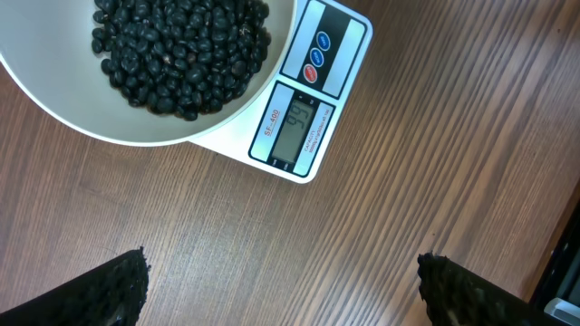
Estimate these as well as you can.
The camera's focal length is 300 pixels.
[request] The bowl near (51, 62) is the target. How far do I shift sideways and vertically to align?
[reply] Left: 148 millimeters, up: 49 millimeters
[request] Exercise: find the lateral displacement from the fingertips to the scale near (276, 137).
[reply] Left: 11 millimeters
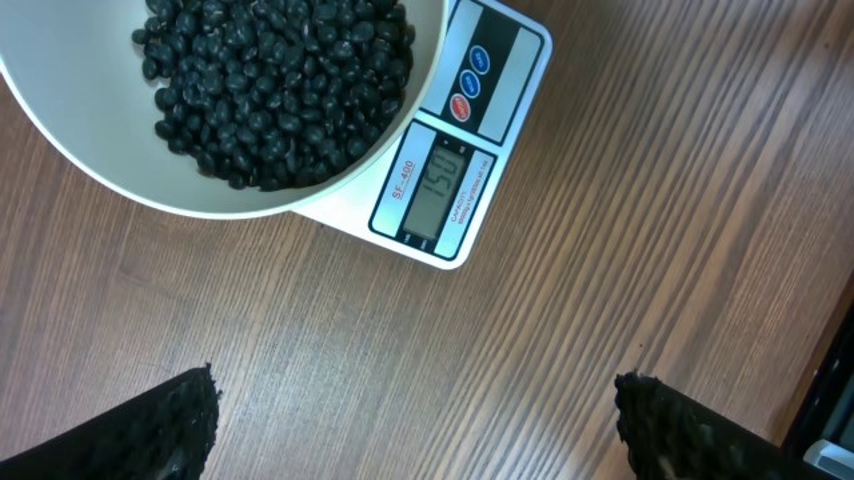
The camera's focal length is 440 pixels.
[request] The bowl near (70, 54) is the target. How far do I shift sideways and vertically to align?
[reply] Left: 151 millimeters, up: 64 millimeters
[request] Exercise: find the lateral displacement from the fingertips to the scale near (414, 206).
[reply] Left: 7 millimeters
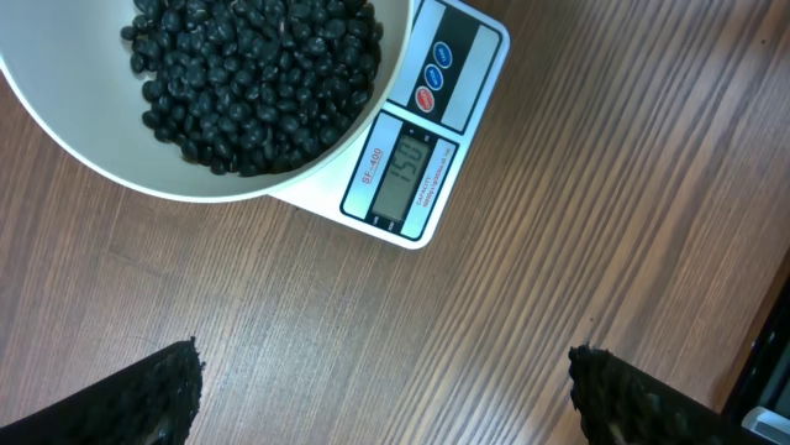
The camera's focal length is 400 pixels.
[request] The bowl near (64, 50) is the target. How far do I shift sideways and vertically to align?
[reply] Left: 152 millimeters, up: 64 millimeters
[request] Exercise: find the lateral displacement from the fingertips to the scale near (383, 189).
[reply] Left: 7 millimeters
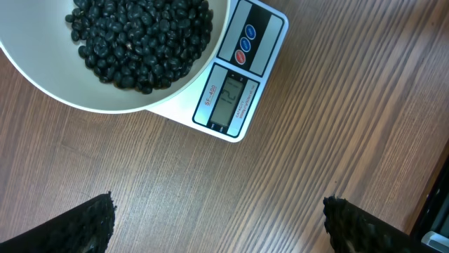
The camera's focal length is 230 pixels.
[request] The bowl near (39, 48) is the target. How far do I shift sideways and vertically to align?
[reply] Left: 148 millimeters, up: 50 millimeters
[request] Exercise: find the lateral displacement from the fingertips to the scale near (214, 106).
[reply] Left: 11 millimeters
